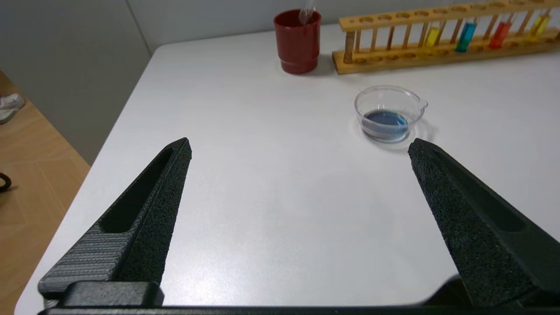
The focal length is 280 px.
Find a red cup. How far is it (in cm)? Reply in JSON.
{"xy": [296, 35], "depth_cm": 45.3}
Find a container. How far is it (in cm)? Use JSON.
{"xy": [390, 106], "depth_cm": 41.2}
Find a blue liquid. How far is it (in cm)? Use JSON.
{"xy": [469, 27], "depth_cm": 45.6}
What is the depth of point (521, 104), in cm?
40.1
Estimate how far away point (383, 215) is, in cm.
30.5
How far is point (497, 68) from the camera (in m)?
0.464
